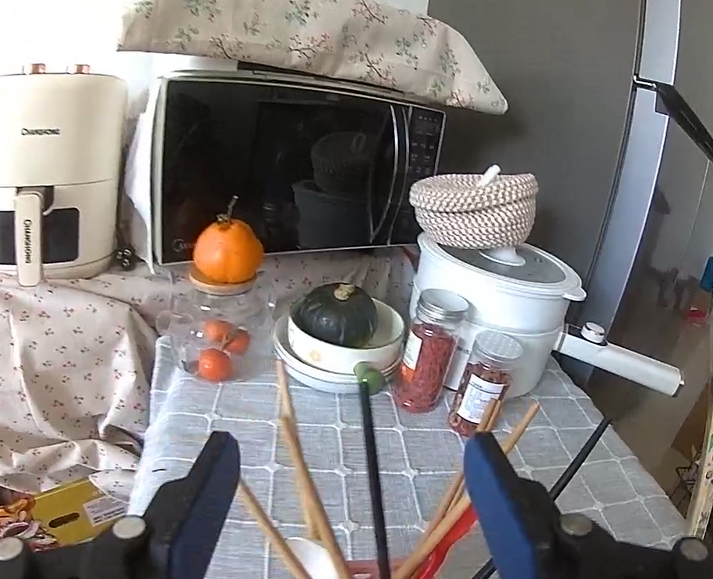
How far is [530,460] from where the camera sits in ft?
1.508

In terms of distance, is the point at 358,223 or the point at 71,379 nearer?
the point at 71,379

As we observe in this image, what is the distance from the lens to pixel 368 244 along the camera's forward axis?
706 mm

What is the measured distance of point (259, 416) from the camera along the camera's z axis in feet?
1.530

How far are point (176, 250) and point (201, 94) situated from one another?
20.0 centimetres

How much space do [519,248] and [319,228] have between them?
0.302 m

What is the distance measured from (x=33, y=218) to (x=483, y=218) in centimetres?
53.5

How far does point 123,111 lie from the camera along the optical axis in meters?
0.517

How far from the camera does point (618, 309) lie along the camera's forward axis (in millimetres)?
631

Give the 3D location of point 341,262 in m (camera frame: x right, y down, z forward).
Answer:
(-0.025, -0.045, 0.716)

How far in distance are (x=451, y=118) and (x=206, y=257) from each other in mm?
652

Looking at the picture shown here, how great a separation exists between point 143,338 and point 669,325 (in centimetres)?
123.8

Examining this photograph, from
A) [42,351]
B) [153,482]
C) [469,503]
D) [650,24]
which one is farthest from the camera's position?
[650,24]

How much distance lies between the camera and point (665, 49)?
0.481m

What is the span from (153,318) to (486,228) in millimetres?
451

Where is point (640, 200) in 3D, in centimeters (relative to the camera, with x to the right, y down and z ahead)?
(44.8, -15.1, 57.6)

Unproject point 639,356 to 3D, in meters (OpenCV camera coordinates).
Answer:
(0.400, 0.085, 0.517)

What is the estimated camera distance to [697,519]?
0.454 feet

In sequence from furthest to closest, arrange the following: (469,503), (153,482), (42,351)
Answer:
(42,351)
(153,482)
(469,503)

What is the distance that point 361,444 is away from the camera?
454 millimetres

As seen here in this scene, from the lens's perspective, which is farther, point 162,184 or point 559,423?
point 559,423

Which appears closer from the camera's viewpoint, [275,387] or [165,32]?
[165,32]

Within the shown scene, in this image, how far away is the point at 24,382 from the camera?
1.441 ft
